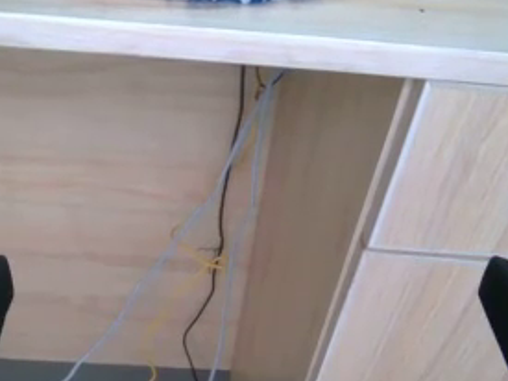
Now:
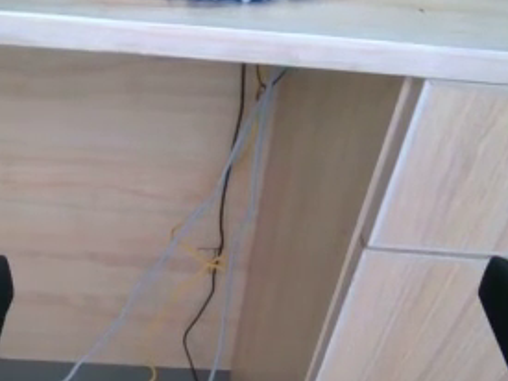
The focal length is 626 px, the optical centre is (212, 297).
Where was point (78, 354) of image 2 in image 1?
[78, 354]
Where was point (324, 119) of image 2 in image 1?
[323, 119]
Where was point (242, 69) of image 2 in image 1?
[242, 70]
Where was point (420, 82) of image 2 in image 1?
[420, 83]
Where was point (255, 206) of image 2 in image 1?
[255, 206]
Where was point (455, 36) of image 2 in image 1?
[455, 37]
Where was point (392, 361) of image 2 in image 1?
[392, 363]
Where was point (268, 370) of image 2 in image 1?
[268, 371]
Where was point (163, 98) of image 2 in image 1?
[162, 98]
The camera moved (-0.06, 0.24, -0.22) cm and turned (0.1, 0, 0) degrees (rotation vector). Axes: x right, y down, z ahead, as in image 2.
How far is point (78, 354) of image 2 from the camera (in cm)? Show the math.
Same point in image 1: (78, 354)
Lens distortion: small
Without the rotation = (78, 354) rotated by (-0.1, 0, 0) degrees = (78, 355)
Parallax in y = 355 - 354 = 1 px, too small to triangulate
Depth ≈ 135.2 cm
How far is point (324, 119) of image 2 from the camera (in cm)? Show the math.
Same point in image 1: (323, 119)
Lens distortion: small
Without the rotation = (323, 119) rotated by (-0.1, 0, 0) degrees = (323, 120)
Parallax in x = 323 - 324 = -1 px, too small to triangulate
Depth ≈ 59.1 cm
